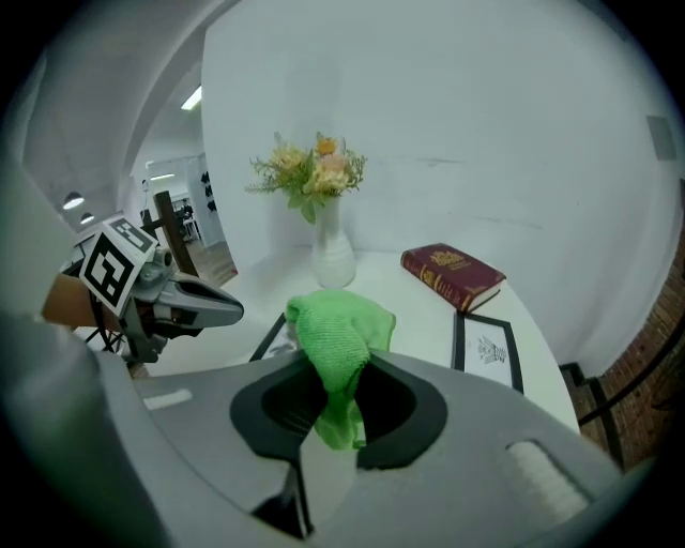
[request] Would you say the spot at (419,157) is behind the spot at (386,243), depth-wise, from the camera's view? Return a boolean.
[reply] false
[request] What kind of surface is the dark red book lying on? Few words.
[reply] A white tabletop
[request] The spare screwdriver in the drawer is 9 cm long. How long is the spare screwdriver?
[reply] The spare screwdriver is 9 cm long.
[request] Could you estimate how far the cloth at pixel (337,331) is from the camera (cm)? Just the number.
[reply] 8.2
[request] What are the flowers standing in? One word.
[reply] Vase
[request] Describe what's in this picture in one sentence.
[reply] A gripper holds a green cloth over a white table with a vase of flowers, a dark red book and black-framed items, while a second gripper with black-and-white markers is at the left.
